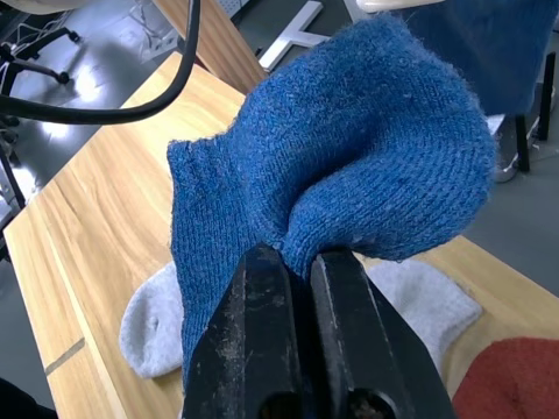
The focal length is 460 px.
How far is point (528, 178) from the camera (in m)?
0.92
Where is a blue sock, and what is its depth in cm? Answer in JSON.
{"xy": [361, 149], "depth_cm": 9.5}
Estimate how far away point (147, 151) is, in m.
0.46
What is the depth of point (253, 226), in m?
0.11
